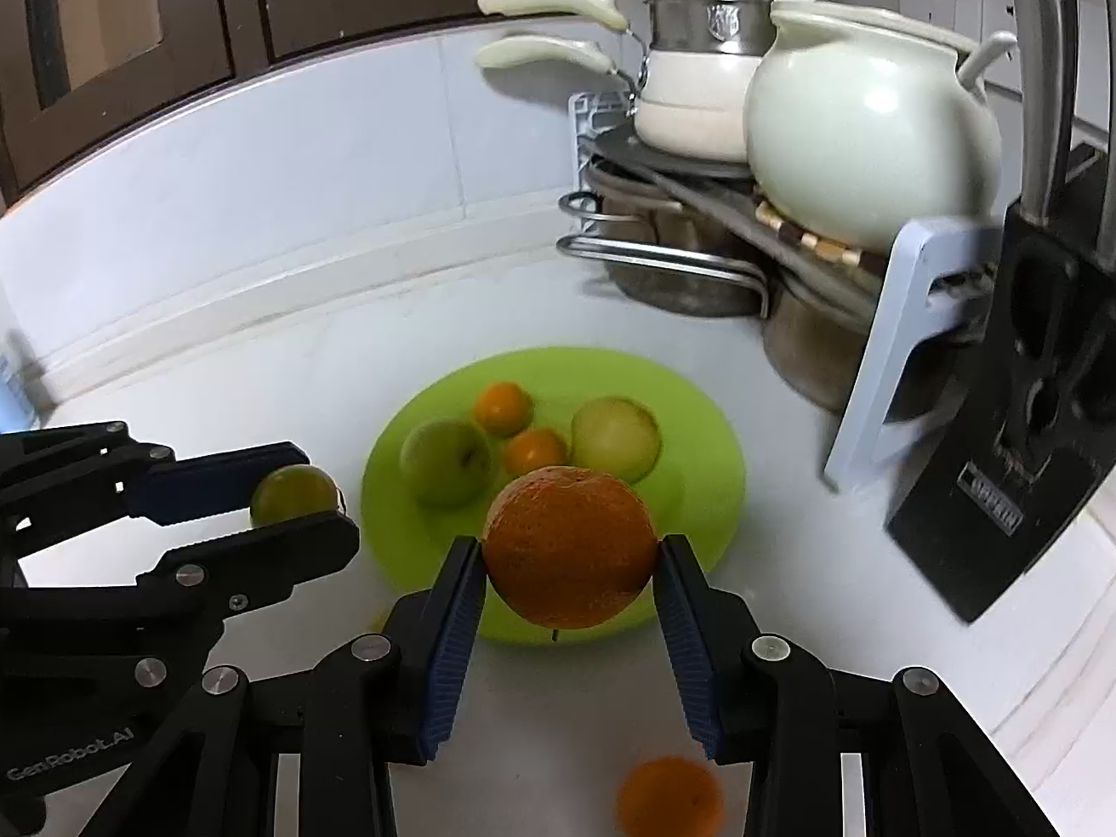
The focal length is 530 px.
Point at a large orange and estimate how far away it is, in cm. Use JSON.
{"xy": [568, 538], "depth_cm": 10.8}
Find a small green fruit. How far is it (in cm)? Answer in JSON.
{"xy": [445, 458], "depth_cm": 27.0}
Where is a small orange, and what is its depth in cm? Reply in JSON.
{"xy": [672, 811], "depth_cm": 14.3}
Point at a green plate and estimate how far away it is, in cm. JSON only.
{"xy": [691, 492], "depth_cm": 28.1}
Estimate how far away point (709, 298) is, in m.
0.416
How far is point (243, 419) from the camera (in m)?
0.374
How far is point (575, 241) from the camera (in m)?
0.397
